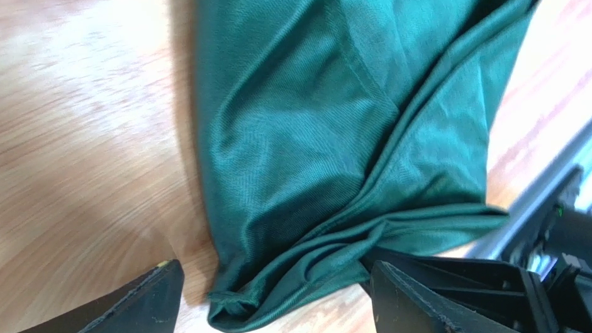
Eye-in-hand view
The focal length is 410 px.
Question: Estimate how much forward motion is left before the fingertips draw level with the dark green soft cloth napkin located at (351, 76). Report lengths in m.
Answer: about 0.084 meters

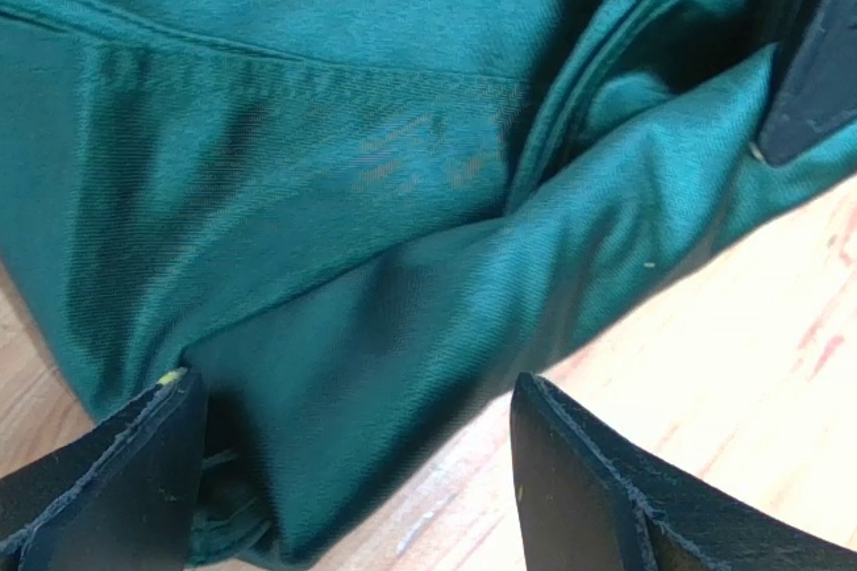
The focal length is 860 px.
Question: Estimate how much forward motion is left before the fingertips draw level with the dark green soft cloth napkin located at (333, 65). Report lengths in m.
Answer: about 0.076 meters

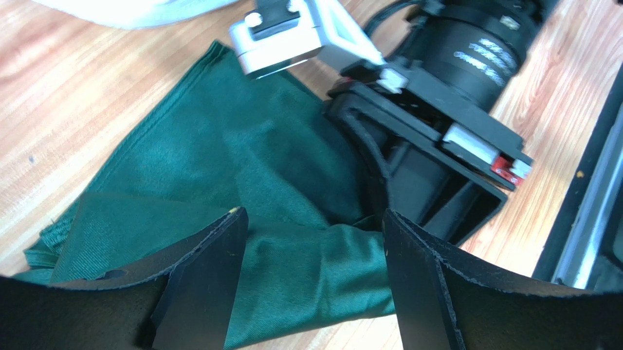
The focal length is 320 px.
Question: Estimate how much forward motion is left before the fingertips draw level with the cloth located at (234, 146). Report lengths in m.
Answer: about 0.064 meters

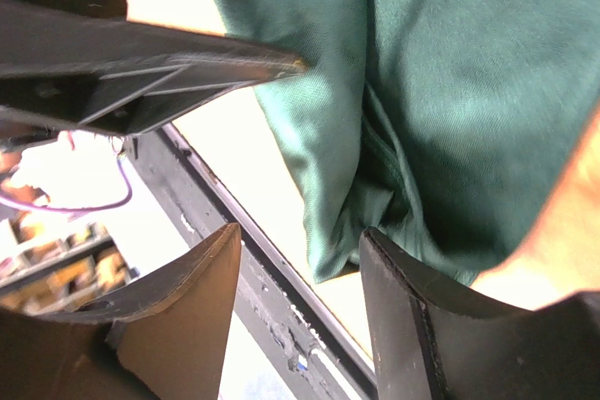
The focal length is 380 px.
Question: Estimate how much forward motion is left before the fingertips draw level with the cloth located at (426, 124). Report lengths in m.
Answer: about 0.029 meters

